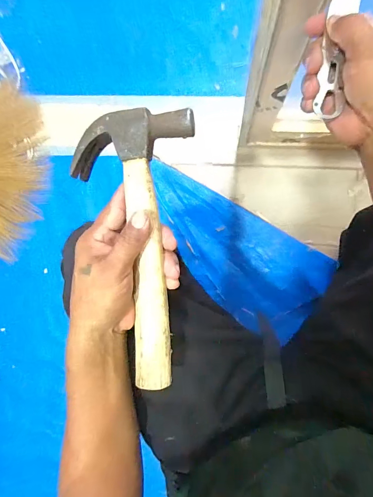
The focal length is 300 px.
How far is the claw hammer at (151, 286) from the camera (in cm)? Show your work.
Opposite edges: (169, 111), (144, 390)
True size across the line of sight ≈ 28.5 cm
Apparent size = √((169 − 144)² + (390 − 111)²) = 280 px
Distance = focal length × true size ÷ apparent size = 300 × 28.5 ÷ 280 = 30.5 cm
